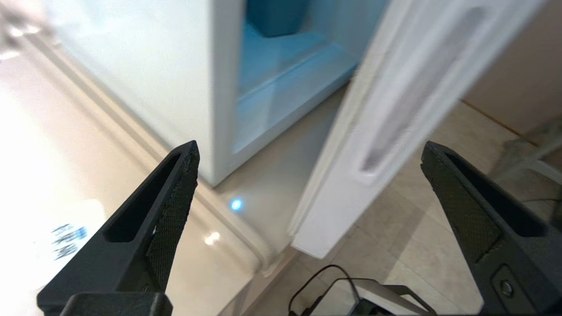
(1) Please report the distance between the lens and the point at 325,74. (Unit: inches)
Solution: Estimated at 19.7 in.
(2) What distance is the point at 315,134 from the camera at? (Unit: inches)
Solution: Approximately 19.0 in.
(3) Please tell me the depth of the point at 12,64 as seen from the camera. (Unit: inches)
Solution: Close to 18.3 in.
